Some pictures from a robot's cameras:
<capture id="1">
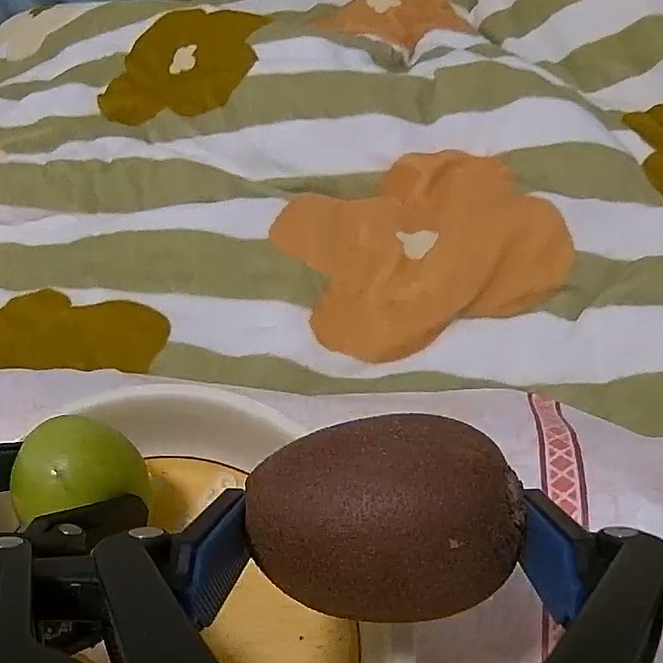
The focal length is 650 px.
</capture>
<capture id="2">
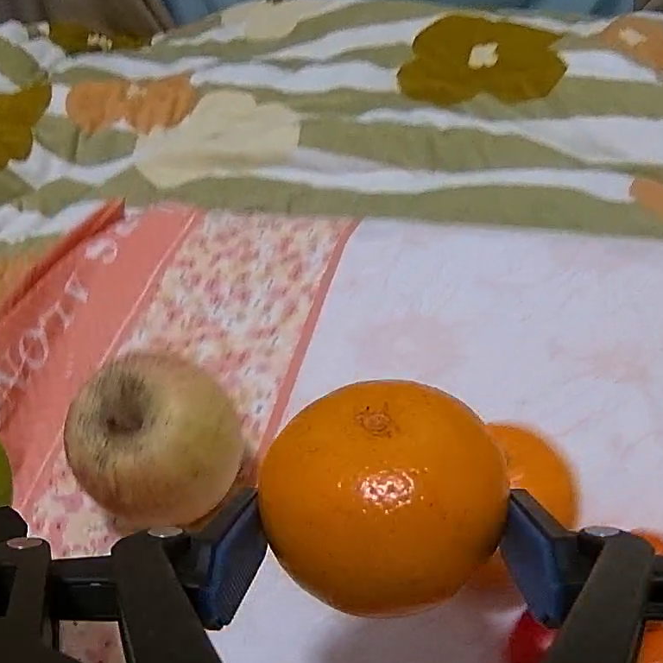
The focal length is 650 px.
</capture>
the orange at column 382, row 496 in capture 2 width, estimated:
5 cm.
